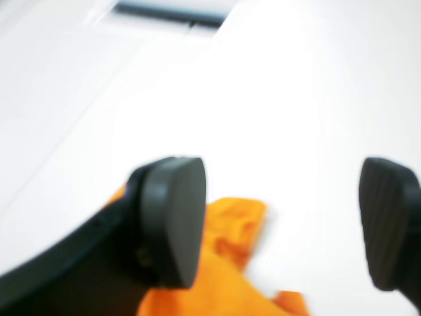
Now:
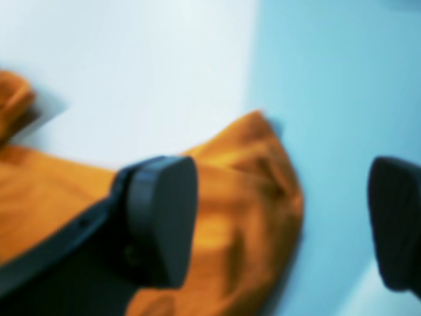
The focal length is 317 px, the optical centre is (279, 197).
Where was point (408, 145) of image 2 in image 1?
out of view
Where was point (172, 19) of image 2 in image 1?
[339, 170]
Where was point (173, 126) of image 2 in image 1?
[345, 284]
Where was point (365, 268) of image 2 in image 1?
out of view
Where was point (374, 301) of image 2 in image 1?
out of view
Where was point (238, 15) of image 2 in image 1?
hidden
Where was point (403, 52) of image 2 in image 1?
out of view
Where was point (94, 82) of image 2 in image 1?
[270, 224]
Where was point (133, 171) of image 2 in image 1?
on the gripper
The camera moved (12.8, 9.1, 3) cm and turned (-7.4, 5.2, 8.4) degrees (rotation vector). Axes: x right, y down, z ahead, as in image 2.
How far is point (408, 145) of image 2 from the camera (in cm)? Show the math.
Same point in image 1: out of view, so can't triangulate
Estimated depth: about 24.8 cm
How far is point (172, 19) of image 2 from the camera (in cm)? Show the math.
Same point in image 1: (339, 170)
Lens distortion: small
Without the rotation = (339, 170) rotated by (7.4, -5.2, -8.4) degrees = (303, 122)
Shift in x = 303 - 172 = 131 px
Pixels from centre = 303 - 279 = 24 px
Depth = (focal length * move right - pixels from centre * move ahead) / shift = (317 * 12.8 - 24 * 3) / 131 = (4057.6 - 72) / 131 = 3985.6 / 131 = 30.4 cm
